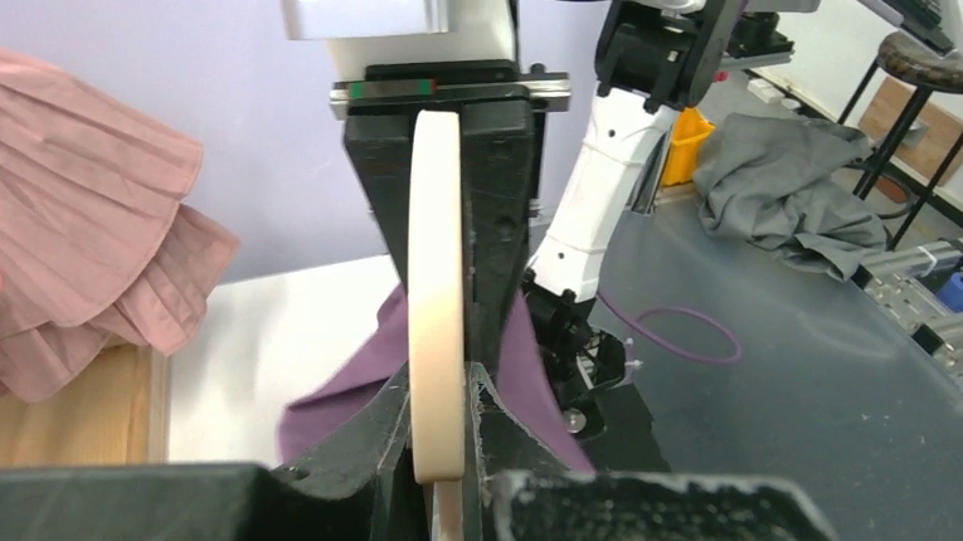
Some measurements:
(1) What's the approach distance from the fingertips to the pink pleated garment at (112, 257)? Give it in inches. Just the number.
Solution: 9.4
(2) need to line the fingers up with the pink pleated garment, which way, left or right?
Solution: left
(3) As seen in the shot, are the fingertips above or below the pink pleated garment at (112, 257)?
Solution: below
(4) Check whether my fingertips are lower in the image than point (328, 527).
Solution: no
